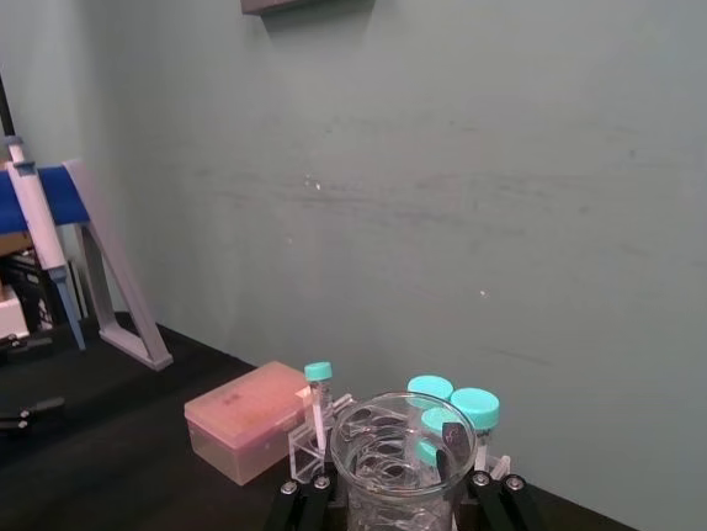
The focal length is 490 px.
- range to the point at (251, 160): 0.96 meters
- deeper object, the point at (197, 96) vs the point at (639, 173): The point at (197, 96)
- Distance (the point at (226, 173), the point at (197, 96)): 0.17 meters
